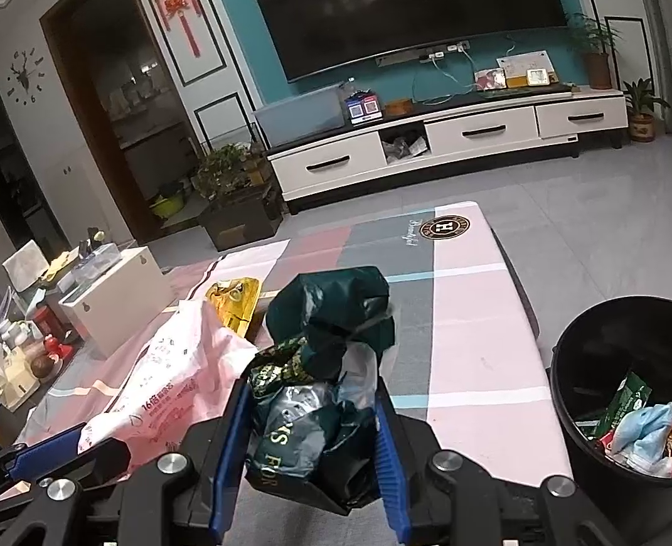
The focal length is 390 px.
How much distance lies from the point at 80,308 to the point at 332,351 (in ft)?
1.911

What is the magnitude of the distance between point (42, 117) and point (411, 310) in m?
3.320

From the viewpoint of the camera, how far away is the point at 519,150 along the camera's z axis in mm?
1809

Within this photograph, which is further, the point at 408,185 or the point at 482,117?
the point at 408,185

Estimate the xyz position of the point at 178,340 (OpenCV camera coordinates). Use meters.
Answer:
(-0.092, 0.039, 0.211)

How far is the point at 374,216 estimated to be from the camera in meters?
1.822

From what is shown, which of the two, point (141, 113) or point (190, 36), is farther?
point (141, 113)

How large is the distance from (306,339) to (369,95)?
2030 millimetres

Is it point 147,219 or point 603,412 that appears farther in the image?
point 147,219

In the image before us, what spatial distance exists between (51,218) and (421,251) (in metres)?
3.571

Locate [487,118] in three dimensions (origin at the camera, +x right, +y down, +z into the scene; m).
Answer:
(0.774, -0.786, 1.745)

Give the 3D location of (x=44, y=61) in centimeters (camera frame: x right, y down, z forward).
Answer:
(-221.1, -169.5, 201.1)

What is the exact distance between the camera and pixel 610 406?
1.107ft

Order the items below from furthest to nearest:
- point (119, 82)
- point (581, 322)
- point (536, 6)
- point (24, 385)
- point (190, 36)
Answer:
1. point (119, 82)
2. point (190, 36)
3. point (536, 6)
4. point (24, 385)
5. point (581, 322)

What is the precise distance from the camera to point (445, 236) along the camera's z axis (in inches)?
22.85

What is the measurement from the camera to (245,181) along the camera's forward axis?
7.248 ft

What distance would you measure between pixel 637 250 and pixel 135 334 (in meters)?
1.433

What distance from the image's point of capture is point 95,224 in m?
2.777

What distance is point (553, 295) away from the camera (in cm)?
98.9

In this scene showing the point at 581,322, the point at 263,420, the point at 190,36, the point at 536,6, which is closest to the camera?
the point at 263,420

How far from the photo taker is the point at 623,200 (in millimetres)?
1269

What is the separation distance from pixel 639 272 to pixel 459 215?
788 mm

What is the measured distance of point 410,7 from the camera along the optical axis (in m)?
1.706
